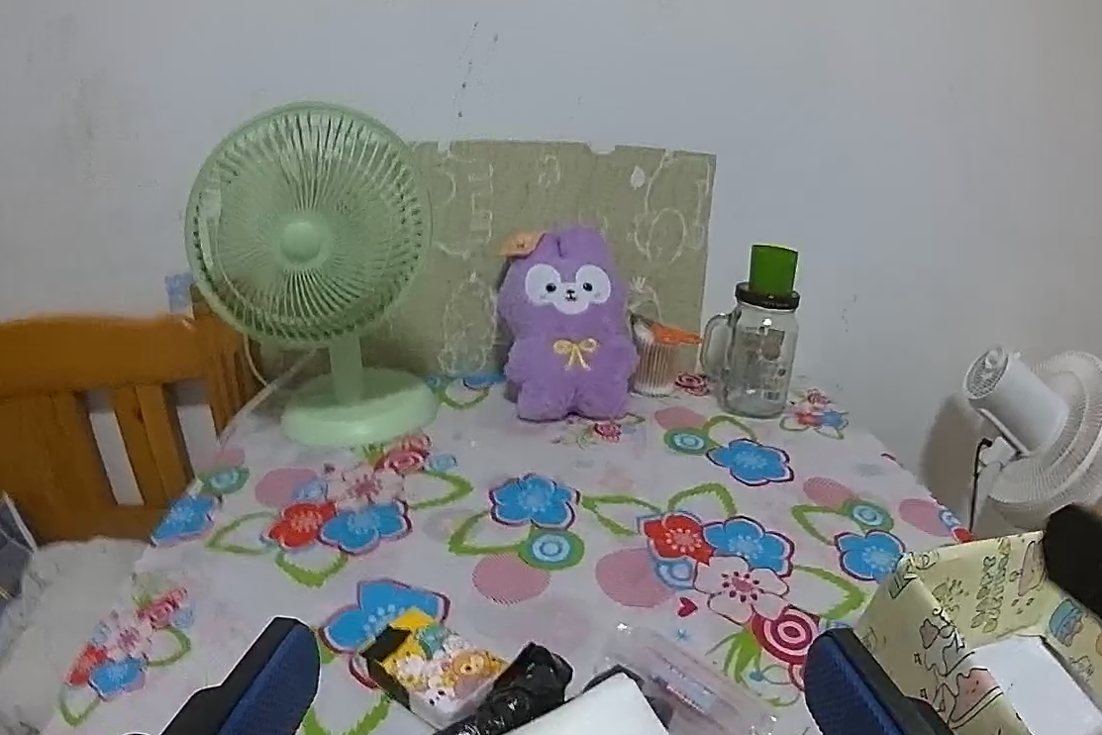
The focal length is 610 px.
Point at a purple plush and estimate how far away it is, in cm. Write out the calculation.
Position in the image: (569, 325)
Edges: (505, 334), (629, 318)
Size in the image = sqrt((629 - 505)**2 + (334 - 318)**2) = 125 px
Physical size ~ 13.5 cm
Depth = focal length * physical size / size in the image = 610 * 13.5 / 125 = 65.9 cm
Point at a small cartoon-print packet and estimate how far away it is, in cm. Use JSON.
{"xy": [434, 668], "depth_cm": 31.0}
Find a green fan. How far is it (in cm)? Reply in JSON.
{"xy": [315, 275], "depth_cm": 45.3}
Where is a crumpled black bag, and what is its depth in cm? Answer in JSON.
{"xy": [488, 722], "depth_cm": 25.6}
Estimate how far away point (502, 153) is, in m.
0.630
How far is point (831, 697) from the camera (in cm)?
9.9
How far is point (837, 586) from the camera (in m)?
0.405
